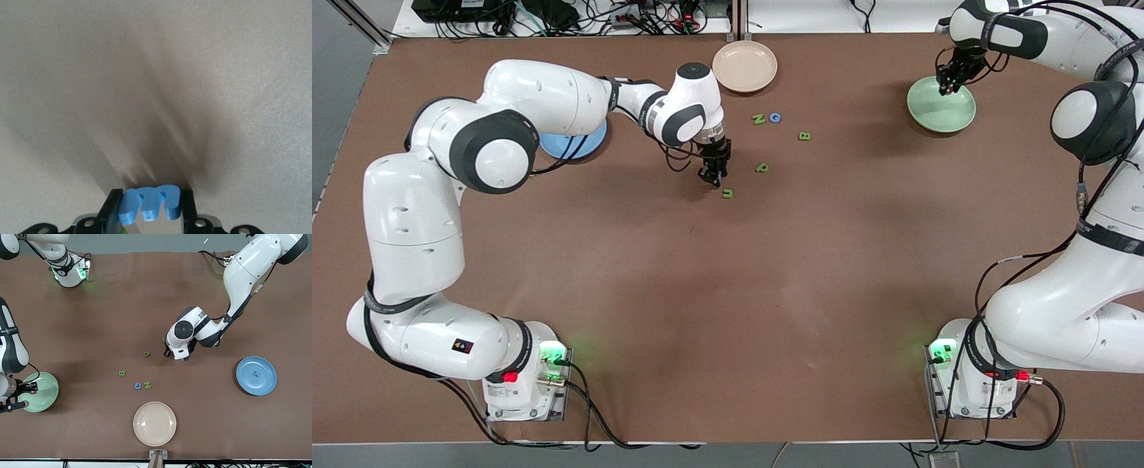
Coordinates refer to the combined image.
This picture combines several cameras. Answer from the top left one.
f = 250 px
Question: Distance from camera to the letter at column 150, row 202 minus distance to the spot at pixel column 33, row 226: what is it?
Answer: Approximately 1.1 inches

Question: Depth reading at the spot at pixel column 286, row 102?
Answer: Approximately 5.0 inches

Question: distance from camera to the spot at pixel column 212, row 201?
Answer: Approximately 6.0 inches

Question: Find the real distance, not the image one, between the spot at pixel column 264, row 100 and the letter at column 150, row 202.
Answer: Approximately 3.3 inches

Question: Depth estimate for the spot at pixel column 264, row 100, please.
Answer: Approximately 5.0 inches

Question: If I'm looking through this camera, how far away is the spot at pixel column 177, row 83?
Answer: Approximately 5.2 inches

Question: Could you work out the distance between the spot at pixel column 37, row 50 and the spot at pixel column 212, row 201?
Answer: Approximately 5.3 inches

